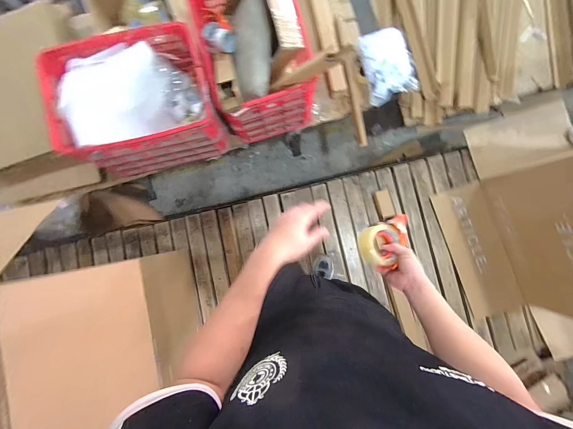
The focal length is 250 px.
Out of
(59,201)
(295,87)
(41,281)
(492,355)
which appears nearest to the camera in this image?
(492,355)

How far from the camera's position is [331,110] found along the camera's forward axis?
1376 mm

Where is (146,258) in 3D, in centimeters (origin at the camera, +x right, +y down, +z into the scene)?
(-67.7, 21.6, 119.8)

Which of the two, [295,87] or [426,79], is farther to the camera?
[426,79]

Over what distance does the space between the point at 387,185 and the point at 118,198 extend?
1783 mm

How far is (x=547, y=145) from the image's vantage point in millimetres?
1410

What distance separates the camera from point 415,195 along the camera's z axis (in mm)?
1468

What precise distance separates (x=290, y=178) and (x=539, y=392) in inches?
85.54

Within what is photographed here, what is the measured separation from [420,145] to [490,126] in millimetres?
783

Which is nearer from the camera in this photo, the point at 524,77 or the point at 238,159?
the point at 524,77

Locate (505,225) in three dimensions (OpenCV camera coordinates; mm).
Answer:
(1221, 64, 1369)

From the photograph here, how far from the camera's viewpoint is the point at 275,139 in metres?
2.053

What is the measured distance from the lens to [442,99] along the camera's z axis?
49.82 inches

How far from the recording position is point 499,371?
407 millimetres

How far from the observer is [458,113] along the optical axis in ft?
4.227

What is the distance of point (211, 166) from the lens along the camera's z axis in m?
2.074

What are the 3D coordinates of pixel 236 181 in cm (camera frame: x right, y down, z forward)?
(-44.1, -28.6, 216.3)

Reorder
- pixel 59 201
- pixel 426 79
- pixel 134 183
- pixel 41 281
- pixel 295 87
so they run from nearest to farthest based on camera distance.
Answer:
pixel 41 281, pixel 295 87, pixel 426 79, pixel 59 201, pixel 134 183

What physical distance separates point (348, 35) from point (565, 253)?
1492mm

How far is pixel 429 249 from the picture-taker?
1458 millimetres

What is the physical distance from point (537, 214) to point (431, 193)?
1.538 feet

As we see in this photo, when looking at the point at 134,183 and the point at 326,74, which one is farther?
the point at 134,183

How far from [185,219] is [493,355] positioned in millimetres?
1490
